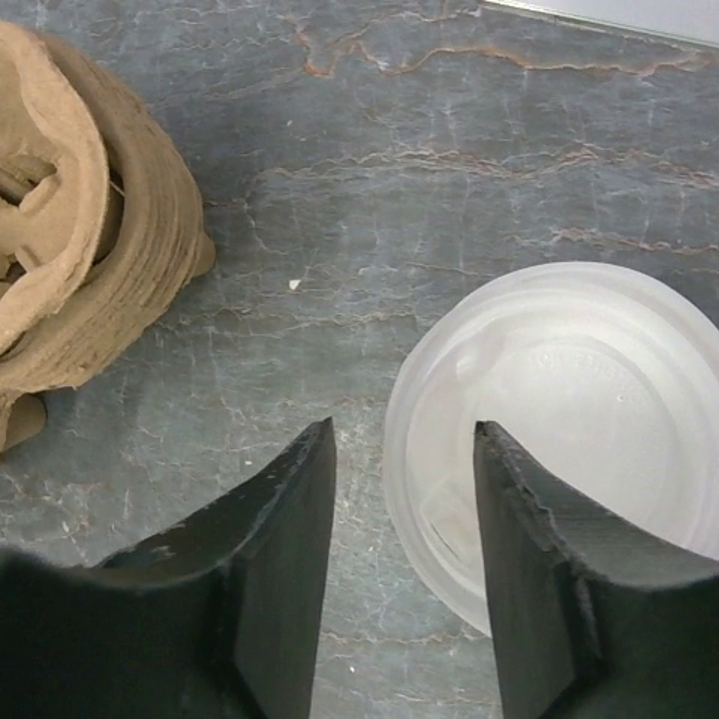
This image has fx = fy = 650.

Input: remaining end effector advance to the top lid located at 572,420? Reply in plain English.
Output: That'd be 14 millimetres.
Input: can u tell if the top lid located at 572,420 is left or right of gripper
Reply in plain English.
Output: From what I can see, right.
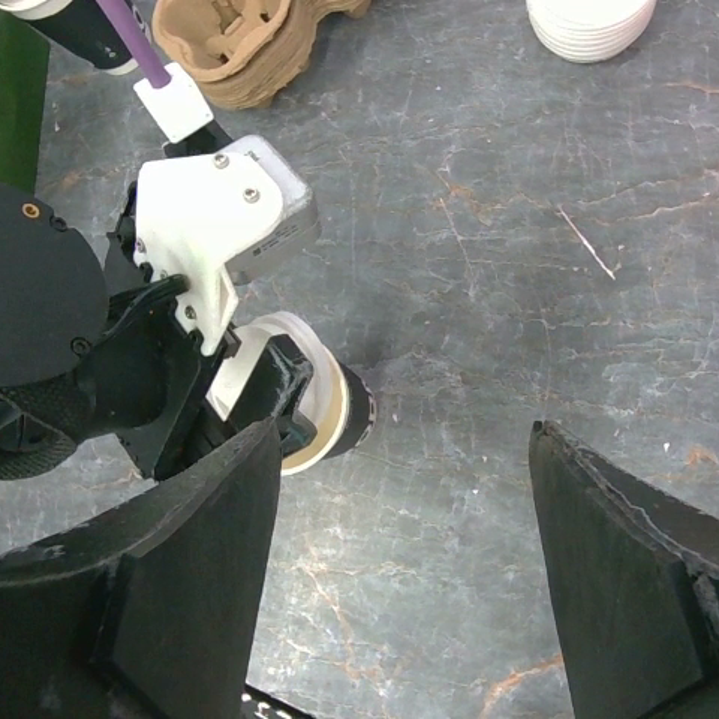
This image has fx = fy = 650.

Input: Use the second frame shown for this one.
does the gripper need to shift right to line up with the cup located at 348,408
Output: No
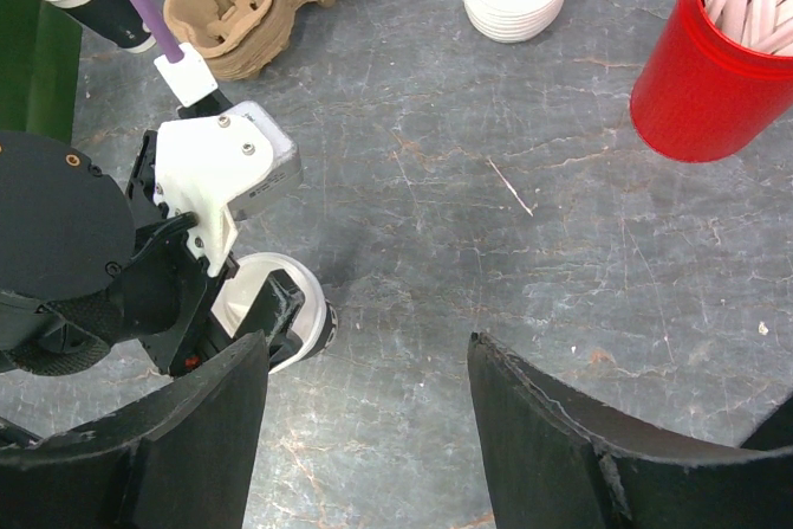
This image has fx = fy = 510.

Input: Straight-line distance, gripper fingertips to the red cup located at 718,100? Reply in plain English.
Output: Roughly 337 millimetres.
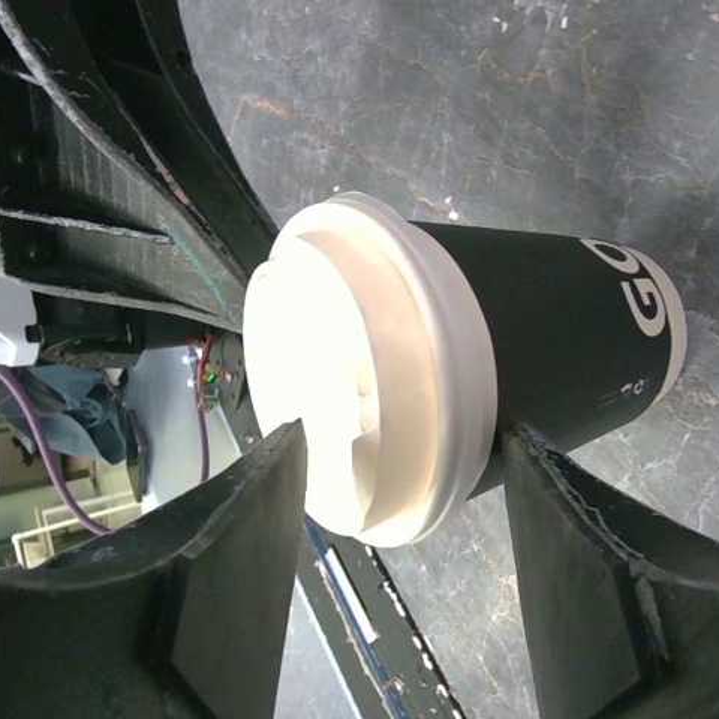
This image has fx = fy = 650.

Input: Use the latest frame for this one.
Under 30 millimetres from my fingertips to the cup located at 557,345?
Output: No
